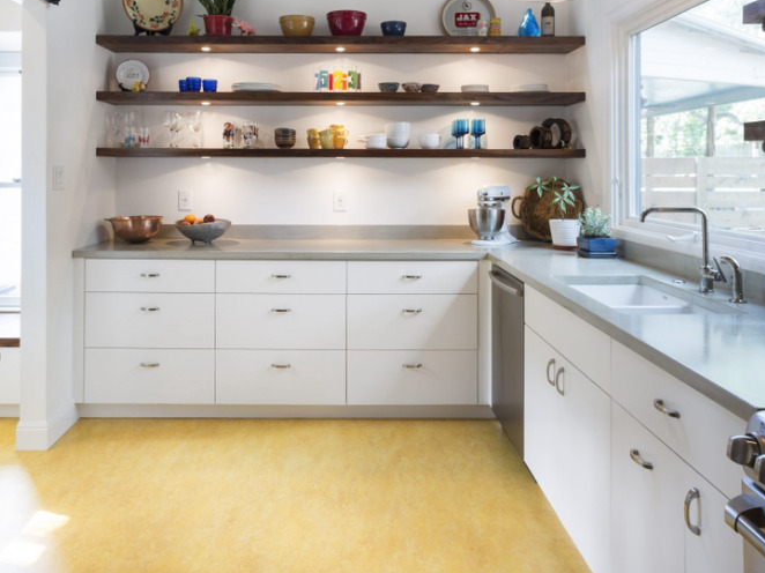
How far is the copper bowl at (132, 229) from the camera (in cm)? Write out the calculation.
Opposite edges: (110, 224), (162, 222)
Physical span ≈ 27.4 cm
Span in the image = sqrt((162 - 110)^2 + (224 - 222)^2) = 52 px
Focal length ≈ 730 px
Distance = focal length * physical span / span in the image = 730 * 27.4 / 52 = 384.7 cm
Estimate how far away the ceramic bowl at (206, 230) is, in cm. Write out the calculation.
Opposite edges: (176, 227), (231, 224)
Physical span ≈ 28.6 cm
Span in the image = sqrt((231 - 176)^2 + (227 - 224)^2) = 55 px
Distance = focal length * physical span / span in the image = 730 * 28.6 / 55 = 379.6 cm
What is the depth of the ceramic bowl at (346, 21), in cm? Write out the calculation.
Opposite edges: (327, 19), (366, 19)
Physical span ≈ 21.2 cm
Span in the image = 366 - 327 = 39 px
Distance = focal length * physical span / span in the image = 730 * 21.2 / 39 = 396.8 cm
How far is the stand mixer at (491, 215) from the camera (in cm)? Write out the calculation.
Opposite edges: (489, 185), (489, 245)
Physical span ≈ 31.5 cm
Span in the image = 245 - 185 = 60 px
Distance = focal length * physical span / span in the image = 730 * 31.5 / 60 = 383.2 cm
